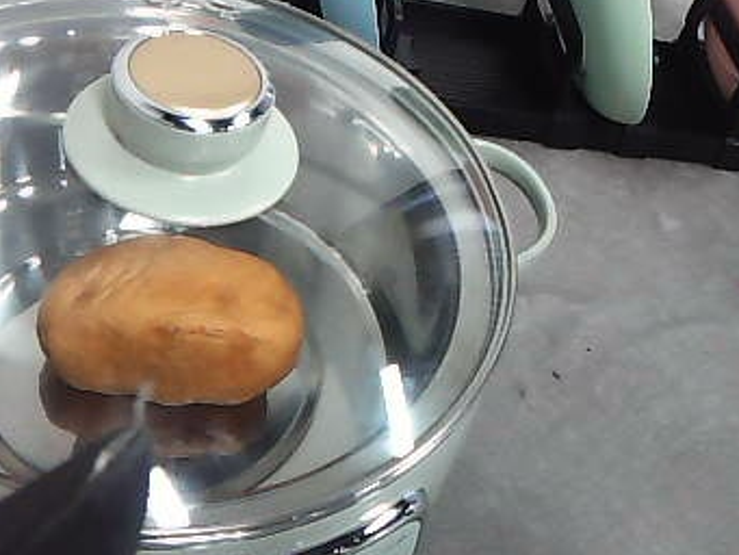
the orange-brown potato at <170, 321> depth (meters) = 0.363
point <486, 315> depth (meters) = 0.349
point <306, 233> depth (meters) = 0.465
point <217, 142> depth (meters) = 0.294
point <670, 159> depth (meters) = 0.655
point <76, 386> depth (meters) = 0.385
